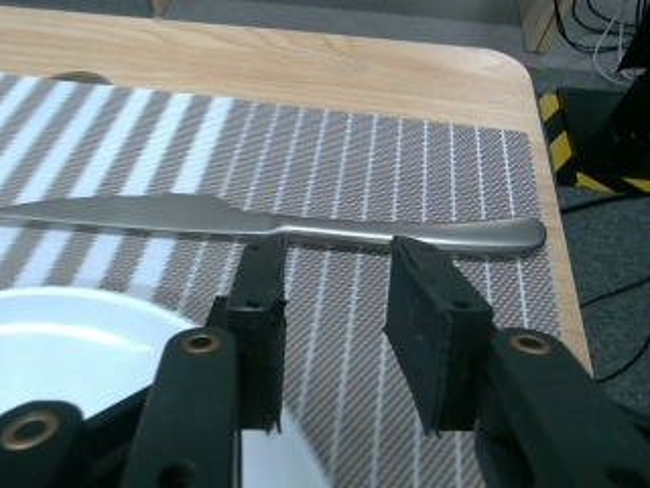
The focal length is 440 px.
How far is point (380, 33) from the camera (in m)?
1.314
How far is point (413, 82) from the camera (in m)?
0.243
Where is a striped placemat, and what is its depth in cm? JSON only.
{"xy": [437, 161], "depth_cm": 20.9}
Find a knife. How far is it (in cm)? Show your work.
Pixel: (277, 220)
Edges: (13, 205), (544, 238)
Span in the image = √((544 - 13)² + (238 - 205)²) = 532 px
Physical span ≈ 22.5 cm
Depth = focal length · physical span / span in the image = 440 · 22.5 / 532 = 18.6 cm
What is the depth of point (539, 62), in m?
1.236
